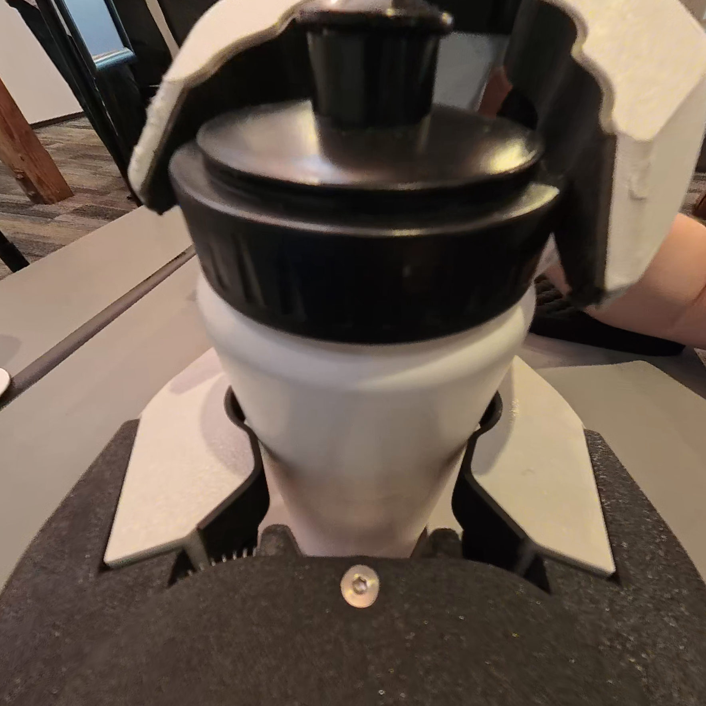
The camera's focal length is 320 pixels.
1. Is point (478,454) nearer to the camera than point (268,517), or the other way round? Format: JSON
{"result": "point (478,454)"}
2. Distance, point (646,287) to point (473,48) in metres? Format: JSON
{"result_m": 0.262}
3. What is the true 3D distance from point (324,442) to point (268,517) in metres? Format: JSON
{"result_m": 0.170}
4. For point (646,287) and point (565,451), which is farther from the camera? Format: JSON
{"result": "point (646,287)"}
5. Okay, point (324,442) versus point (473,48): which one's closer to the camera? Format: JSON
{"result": "point (324,442)"}
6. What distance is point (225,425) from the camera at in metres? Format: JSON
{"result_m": 0.084}
